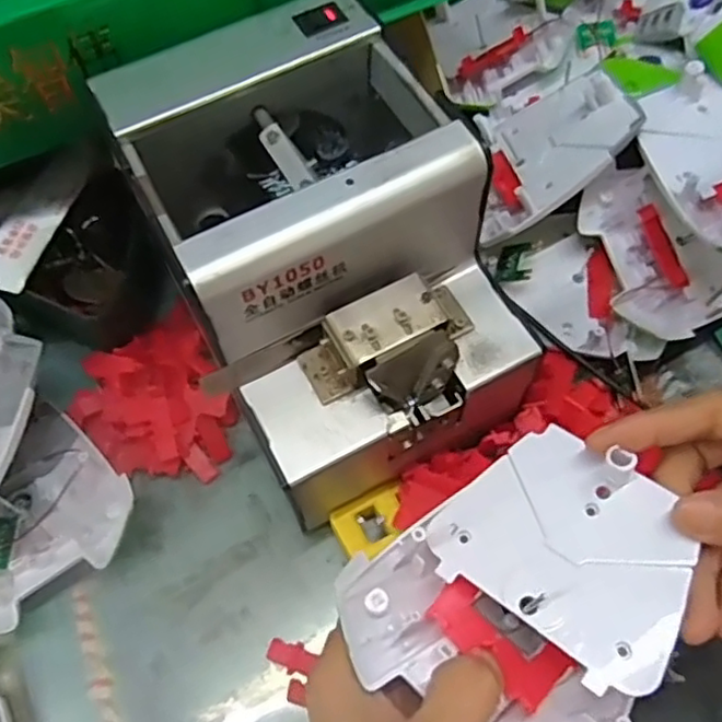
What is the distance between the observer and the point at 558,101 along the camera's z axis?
0.400 meters

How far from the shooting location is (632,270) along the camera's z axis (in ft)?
1.238

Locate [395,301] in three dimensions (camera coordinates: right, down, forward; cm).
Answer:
(1.4, -2.4, 28.3)

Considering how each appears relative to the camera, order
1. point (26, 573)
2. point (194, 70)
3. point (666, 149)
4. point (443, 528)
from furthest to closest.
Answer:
point (666, 149), point (26, 573), point (194, 70), point (443, 528)

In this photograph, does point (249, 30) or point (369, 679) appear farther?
point (249, 30)

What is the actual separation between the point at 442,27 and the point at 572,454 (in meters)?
0.355

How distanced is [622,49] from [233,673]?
0.406m

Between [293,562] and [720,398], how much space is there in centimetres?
20.6

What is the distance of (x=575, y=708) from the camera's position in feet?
0.773

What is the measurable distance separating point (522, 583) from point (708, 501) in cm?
6.6

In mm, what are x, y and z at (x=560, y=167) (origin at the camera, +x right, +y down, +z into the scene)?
(106, -102, 372)

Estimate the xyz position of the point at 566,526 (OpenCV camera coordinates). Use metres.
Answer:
(0.071, 0.057, 0.245)

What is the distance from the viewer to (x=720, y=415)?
0.233 m

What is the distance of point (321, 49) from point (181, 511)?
227 mm

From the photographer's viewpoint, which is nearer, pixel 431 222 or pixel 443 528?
pixel 443 528

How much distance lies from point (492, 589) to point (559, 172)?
0.752 ft

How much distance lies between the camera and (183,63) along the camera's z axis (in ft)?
0.963

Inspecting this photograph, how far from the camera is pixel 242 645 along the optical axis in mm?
329

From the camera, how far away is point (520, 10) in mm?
466

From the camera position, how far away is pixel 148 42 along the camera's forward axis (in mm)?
313

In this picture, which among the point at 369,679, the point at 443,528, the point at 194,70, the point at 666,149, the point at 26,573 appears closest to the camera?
the point at 369,679

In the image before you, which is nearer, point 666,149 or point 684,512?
point 684,512

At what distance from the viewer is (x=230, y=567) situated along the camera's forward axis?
13.52 inches
